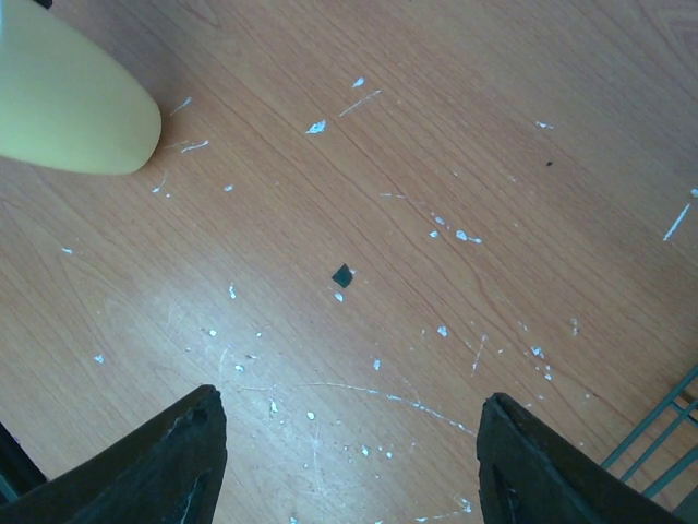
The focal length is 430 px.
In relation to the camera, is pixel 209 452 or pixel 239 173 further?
pixel 239 173

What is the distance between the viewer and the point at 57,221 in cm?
30.8

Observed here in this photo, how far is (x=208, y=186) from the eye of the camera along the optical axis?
288mm

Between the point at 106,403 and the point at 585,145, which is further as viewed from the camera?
the point at 106,403

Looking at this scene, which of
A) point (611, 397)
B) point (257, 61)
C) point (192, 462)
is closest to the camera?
point (192, 462)

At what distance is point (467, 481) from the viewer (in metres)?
0.262

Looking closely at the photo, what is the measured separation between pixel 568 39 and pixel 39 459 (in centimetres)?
45.8

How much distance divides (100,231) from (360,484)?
0.249m

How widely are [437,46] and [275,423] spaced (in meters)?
0.261

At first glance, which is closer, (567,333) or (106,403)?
(567,333)

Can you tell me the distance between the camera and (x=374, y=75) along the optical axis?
26.7 centimetres

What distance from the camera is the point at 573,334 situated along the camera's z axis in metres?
0.250

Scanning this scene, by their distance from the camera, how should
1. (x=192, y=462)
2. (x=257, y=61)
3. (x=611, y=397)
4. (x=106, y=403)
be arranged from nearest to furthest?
(x=192, y=462) < (x=611, y=397) < (x=257, y=61) < (x=106, y=403)

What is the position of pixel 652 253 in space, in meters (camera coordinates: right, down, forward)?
(0.174, -0.004, 0.242)

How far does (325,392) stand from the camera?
27.6cm

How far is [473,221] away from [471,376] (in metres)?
0.094

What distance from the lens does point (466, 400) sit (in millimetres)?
261

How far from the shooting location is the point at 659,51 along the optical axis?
23.9cm

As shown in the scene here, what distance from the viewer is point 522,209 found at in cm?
25.4

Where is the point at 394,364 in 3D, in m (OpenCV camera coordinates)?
(0.029, 0.065, 0.268)

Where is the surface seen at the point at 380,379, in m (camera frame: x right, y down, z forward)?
(0.020, 0.075, 0.270)

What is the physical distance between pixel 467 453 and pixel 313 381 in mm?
105

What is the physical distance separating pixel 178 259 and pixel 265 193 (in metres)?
0.077
